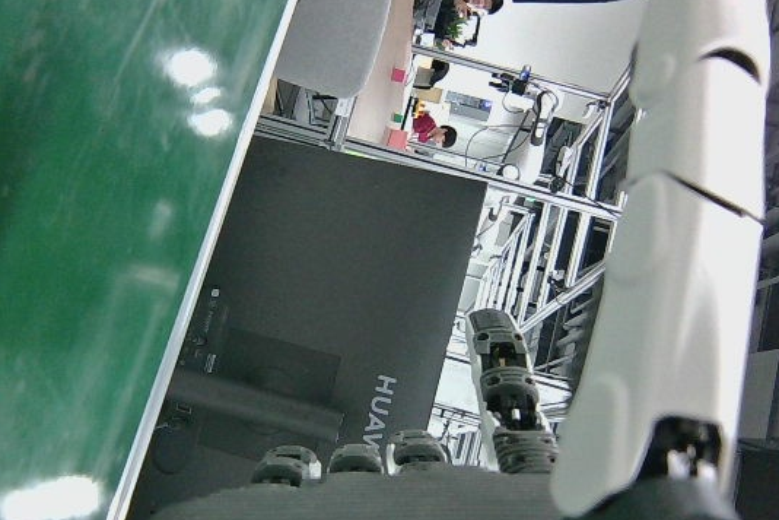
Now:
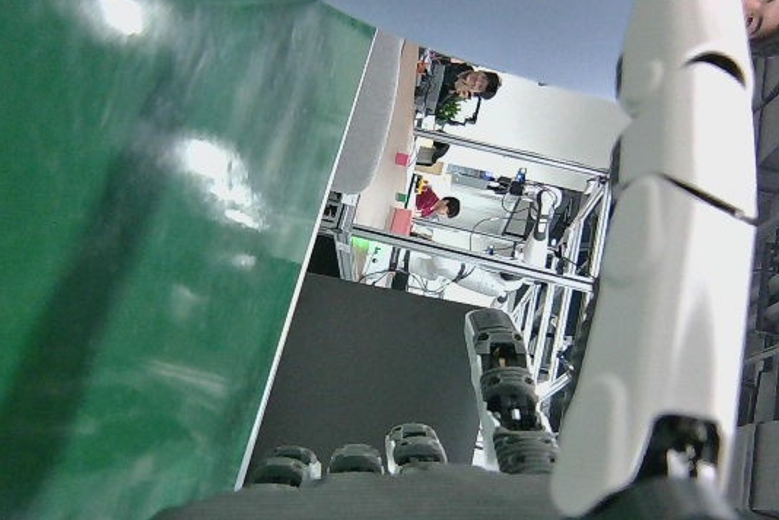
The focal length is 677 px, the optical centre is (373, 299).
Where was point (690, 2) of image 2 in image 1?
moved
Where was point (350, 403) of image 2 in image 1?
[334, 272]
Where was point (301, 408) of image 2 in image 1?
[285, 276]
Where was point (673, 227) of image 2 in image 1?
moved
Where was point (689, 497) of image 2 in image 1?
on the gripper
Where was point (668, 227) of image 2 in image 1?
moved
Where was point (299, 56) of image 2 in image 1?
out of view
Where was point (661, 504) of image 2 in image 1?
on the gripper
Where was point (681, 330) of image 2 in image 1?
moved
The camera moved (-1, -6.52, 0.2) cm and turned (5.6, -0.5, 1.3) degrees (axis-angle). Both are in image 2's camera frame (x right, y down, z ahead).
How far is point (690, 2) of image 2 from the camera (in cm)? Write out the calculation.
In image 1: it moved, so can't triangulate
Estimated depth ≈ 8.5 cm
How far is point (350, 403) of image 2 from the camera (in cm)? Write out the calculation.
In image 1: (334, 272)
Lens distortion: small
Without the rotation = (334, 272) rotated by (-5.6, 0.5, -1.3) degrees = (340, 339)
Disparity in y = 339 - 403 = -64 px
Pixels from centre = 339 - 299 = 40 px
Depth = (focal length × move down - pixels from centre × move ahead) / disparity = (677 × (-6.52) - 40 × 0.2) / (-64) = (-4414.04 - 8) / (-64) = -4422.04 / (-64) = 69.1 cm
